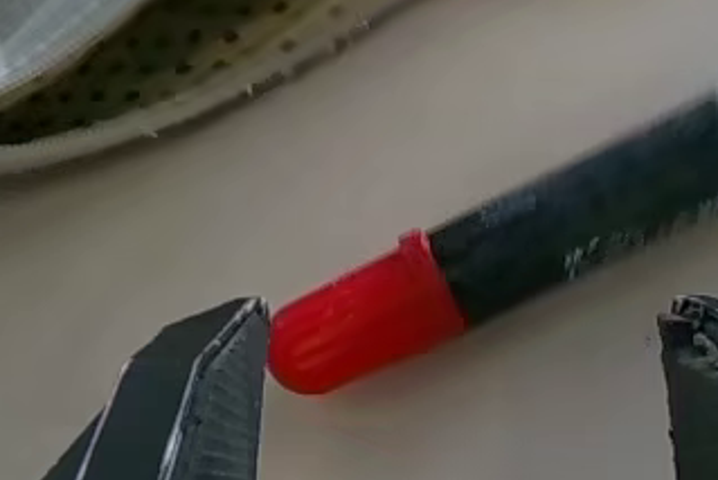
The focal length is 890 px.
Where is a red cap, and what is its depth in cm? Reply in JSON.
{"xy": [388, 312], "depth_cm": 14.0}
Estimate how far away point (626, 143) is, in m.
0.148
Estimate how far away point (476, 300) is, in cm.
14.1
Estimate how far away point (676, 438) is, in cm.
9.5
